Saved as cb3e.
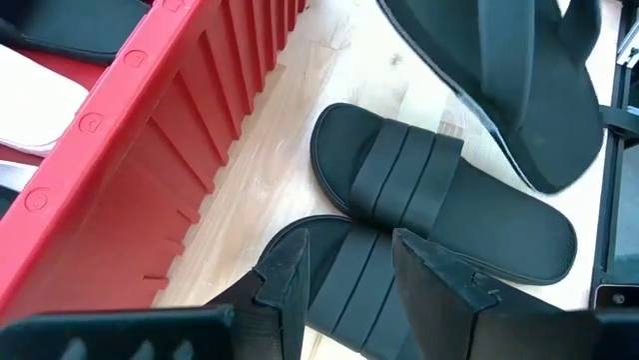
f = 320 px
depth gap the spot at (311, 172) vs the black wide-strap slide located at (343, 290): 87mm
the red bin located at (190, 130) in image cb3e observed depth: 219mm
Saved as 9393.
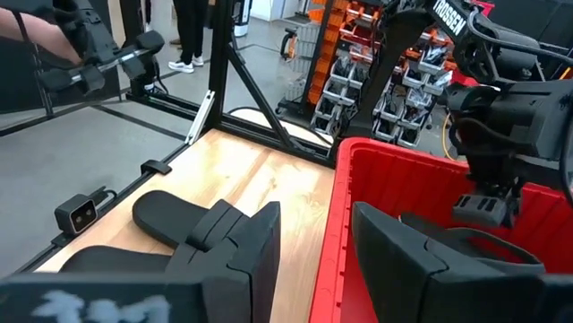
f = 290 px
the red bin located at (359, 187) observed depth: 514mm
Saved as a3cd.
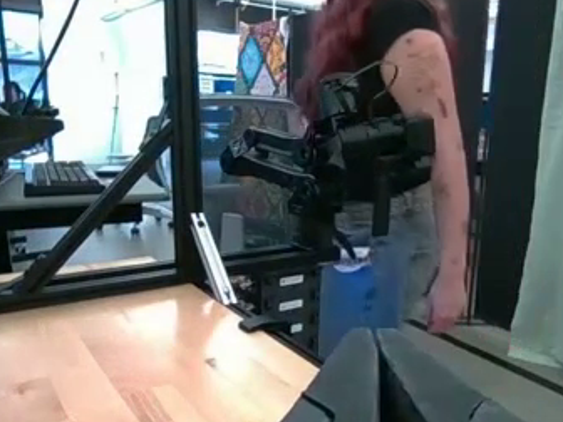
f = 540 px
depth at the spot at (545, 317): 2571mm
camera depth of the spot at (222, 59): 4331mm
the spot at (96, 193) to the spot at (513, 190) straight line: 2192mm
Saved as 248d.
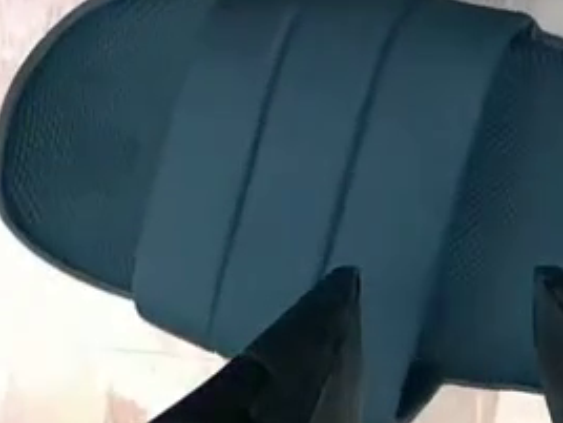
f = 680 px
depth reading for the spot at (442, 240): 129mm
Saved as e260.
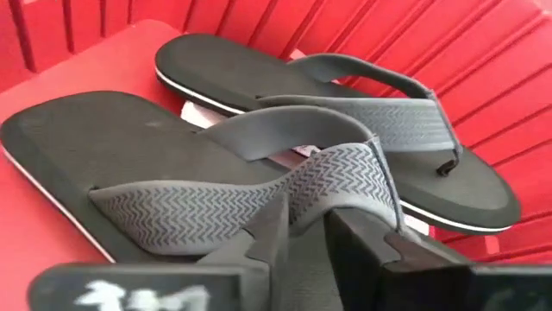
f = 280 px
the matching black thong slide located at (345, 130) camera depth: 128mm
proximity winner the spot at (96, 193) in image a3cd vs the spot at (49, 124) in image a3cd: the spot at (49, 124) in image a3cd
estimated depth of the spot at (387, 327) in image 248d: 135mm
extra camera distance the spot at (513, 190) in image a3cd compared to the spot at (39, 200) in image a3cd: 1470mm
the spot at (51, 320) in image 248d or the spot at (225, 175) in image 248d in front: the spot at (225, 175) in image 248d
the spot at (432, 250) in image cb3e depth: 86mm
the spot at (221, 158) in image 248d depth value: 147mm
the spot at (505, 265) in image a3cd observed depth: 2873mm
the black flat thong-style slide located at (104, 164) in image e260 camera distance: 137mm
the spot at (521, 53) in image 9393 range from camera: 320mm
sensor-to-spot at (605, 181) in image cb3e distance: 348mm
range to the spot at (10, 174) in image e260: 157mm
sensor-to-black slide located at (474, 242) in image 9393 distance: 457mm
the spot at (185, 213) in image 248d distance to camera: 152mm
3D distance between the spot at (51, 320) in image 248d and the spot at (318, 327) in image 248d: 161mm
